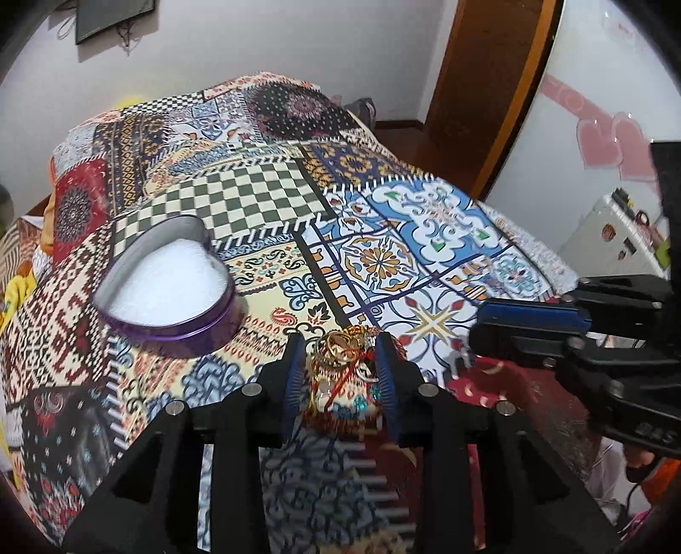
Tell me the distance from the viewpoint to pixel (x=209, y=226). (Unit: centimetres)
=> Approx. 20.5 cm.
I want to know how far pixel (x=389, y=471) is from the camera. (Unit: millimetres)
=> Approx. 94 mm.
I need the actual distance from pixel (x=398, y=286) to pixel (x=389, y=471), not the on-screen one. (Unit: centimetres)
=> Approx. 12.6 cm.
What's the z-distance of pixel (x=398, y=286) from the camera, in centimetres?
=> Approx. 18.8 cm.
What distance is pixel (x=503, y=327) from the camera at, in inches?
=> Approx. 3.5 in.
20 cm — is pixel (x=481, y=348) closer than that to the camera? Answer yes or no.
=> Yes.
